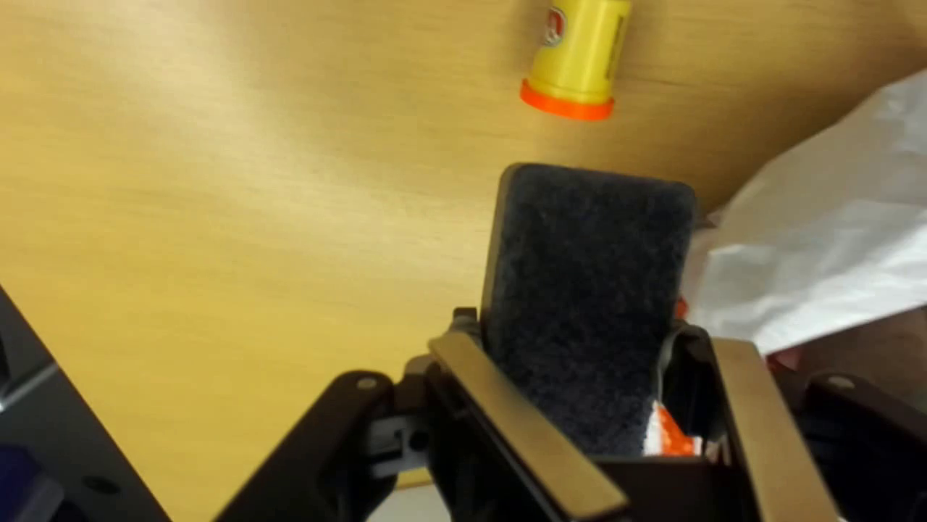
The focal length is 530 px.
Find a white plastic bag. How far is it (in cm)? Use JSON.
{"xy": [825, 240], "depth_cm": 21.5}
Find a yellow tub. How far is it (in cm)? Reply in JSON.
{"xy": [579, 51], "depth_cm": 25.7}
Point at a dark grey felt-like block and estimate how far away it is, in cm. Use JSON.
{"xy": [592, 275], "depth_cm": 14.1}
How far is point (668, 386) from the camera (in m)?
0.157
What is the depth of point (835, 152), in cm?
23.0
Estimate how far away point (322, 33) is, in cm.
30.5
